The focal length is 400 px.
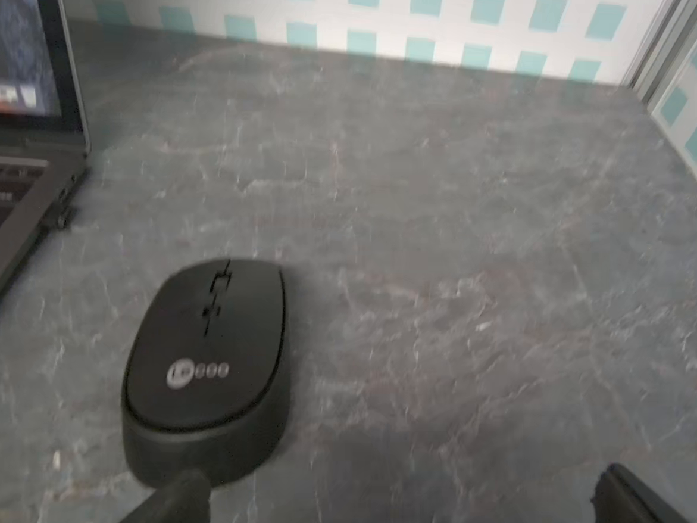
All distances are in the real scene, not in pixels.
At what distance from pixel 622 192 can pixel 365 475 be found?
0.862 ft

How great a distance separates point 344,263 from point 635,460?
16.4 cm

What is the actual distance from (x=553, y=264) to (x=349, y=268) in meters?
0.123

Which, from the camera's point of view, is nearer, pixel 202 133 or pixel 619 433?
pixel 619 433

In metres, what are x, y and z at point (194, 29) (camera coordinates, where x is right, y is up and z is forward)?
(-0.150, 0.216, 0.431)

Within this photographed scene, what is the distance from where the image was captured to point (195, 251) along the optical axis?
0.229 meters

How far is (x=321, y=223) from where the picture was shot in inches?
9.64

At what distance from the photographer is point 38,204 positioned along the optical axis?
0.236 metres

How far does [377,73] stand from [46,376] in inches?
12.42

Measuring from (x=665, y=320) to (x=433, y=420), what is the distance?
0.150 metres

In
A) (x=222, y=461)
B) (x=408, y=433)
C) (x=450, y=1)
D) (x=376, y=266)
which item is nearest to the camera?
(x=222, y=461)

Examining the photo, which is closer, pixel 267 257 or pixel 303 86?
pixel 267 257

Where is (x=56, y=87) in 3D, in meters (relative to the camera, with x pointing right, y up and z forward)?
(-0.167, 0.093, 0.259)

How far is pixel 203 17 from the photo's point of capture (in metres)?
0.422

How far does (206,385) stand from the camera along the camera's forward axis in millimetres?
152

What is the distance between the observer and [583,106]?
13.84 inches

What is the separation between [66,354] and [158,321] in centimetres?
5.0

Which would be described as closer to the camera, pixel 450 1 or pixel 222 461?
pixel 222 461

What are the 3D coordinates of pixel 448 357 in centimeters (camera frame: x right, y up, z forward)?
(5.0, -4.4, 18.9)

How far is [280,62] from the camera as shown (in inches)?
14.52

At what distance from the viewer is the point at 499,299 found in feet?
0.692

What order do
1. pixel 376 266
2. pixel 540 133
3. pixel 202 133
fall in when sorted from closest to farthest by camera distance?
1. pixel 376 266
2. pixel 202 133
3. pixel 540 133

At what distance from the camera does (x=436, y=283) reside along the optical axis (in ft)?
0.713
